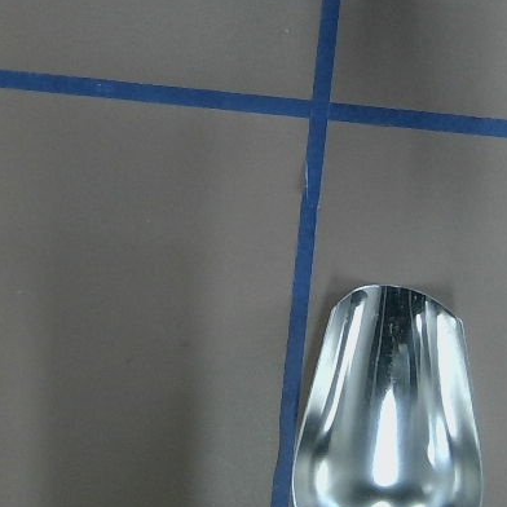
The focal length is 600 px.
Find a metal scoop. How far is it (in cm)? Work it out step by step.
Pixel: (392, 446)
Edges: (300, 424), (475, 424)
Apparent span = 475 − 300 = 175 px
Real span ≈ 9.5 cm
Depth = focal length × real span ÷ apparent span = 600 × 9.5 ÷ 175 = 32.6 cm
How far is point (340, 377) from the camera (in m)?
0.328
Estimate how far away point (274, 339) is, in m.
0.338
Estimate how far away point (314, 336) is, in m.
0.338
